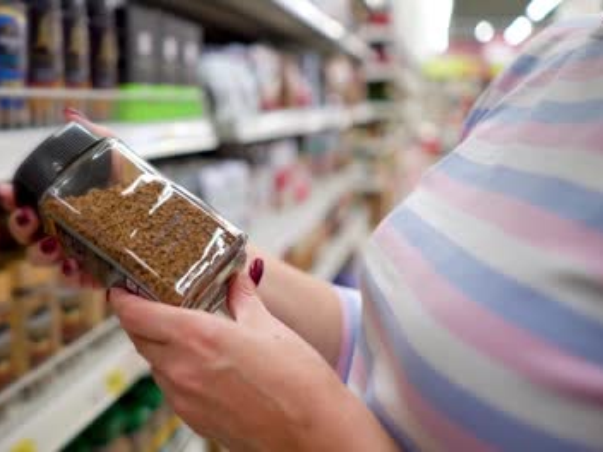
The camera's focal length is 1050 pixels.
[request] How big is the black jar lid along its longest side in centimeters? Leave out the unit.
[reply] 6.2
